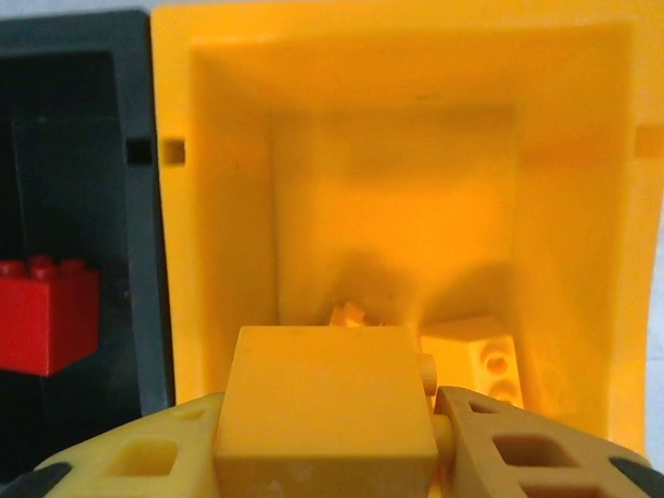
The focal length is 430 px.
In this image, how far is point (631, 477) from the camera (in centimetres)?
5.7

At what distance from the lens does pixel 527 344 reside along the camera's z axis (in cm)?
16.2

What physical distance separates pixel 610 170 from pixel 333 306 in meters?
0.113

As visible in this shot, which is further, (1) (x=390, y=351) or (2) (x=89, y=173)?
(2) (x=89, y=173)

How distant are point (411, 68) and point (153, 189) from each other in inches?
3.16

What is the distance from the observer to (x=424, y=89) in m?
0.149

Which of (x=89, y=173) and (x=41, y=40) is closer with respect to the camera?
(x=41, y=40)

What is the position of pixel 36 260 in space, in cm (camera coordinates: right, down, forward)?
(-12.7, 0.5, 18.1)

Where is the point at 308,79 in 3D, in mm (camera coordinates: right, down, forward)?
(-8, -54, 135)

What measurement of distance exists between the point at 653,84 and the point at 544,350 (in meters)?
0.089

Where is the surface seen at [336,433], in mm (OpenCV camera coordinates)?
(1, 30, 69)

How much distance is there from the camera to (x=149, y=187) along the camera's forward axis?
10.8 centimetres

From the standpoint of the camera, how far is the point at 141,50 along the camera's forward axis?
0.104 metres

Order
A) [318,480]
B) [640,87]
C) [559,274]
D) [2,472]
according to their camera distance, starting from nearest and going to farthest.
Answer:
1. [318,480]
2. [640,87]
3. [559,274]
4. [2,472]

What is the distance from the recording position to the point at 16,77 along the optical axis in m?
0.128

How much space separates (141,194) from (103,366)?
13.2 centimetres

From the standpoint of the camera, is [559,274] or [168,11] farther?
[559,274]

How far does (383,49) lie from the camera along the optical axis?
0.356ft

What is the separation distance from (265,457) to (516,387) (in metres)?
0.115

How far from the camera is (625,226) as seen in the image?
101 millimetres

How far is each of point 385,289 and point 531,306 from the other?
0.056m

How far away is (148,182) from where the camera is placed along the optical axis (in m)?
0.108

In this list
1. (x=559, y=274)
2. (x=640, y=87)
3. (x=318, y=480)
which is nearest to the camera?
(x=318, y=480)
